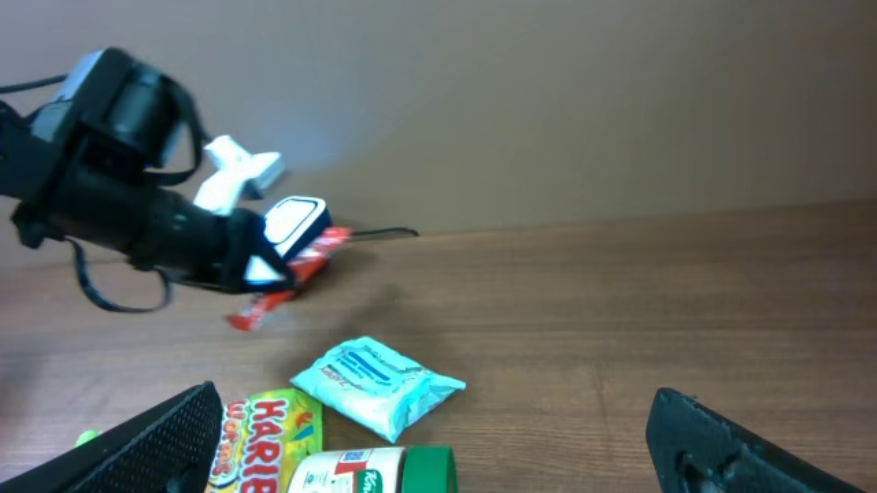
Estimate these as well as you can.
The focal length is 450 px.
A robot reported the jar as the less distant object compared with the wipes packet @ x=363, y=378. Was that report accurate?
yes

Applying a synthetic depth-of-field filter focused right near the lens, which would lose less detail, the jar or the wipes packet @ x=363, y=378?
the jar

